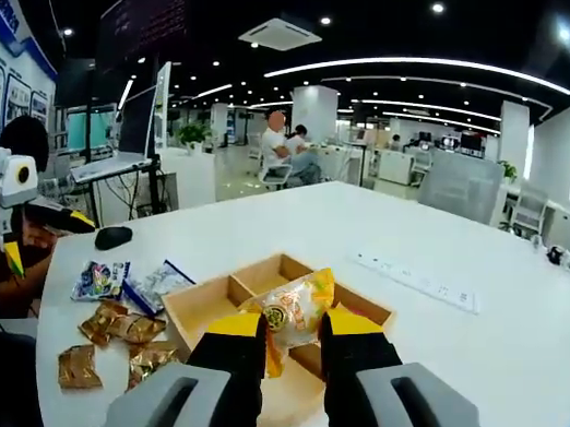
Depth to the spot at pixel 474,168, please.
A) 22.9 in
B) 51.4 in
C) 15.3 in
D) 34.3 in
D
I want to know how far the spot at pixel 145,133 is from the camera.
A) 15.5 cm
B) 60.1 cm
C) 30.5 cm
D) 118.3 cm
B
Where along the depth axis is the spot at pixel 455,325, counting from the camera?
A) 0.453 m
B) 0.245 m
B
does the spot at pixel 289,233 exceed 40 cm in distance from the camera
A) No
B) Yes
B
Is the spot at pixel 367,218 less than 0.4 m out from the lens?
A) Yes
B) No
B
